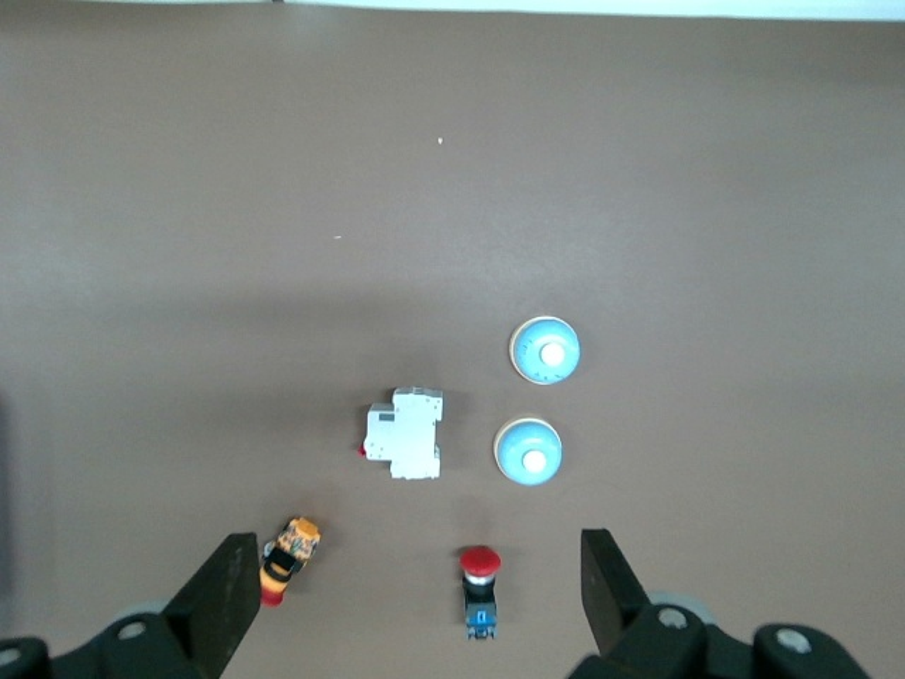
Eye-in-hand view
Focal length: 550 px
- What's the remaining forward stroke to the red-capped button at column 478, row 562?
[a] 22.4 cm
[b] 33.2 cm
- b
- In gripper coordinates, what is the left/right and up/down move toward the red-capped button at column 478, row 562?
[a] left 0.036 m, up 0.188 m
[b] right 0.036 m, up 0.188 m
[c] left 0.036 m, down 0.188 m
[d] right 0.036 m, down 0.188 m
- d
